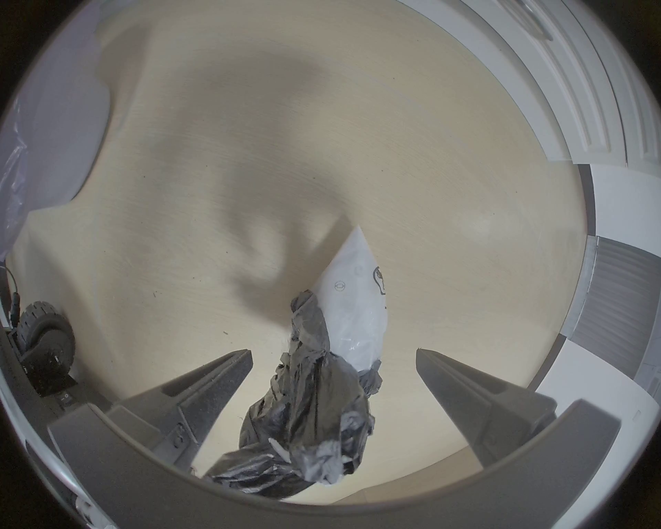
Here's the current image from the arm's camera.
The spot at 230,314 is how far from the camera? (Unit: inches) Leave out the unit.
6.7
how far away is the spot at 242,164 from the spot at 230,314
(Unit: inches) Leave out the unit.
5.9
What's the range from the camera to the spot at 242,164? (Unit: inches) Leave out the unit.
5.5
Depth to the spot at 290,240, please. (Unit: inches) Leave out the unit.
6.6
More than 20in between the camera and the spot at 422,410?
no
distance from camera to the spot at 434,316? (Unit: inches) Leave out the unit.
9.1
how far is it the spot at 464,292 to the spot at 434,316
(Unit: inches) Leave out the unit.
2.7
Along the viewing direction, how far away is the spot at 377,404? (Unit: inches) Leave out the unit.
9.7
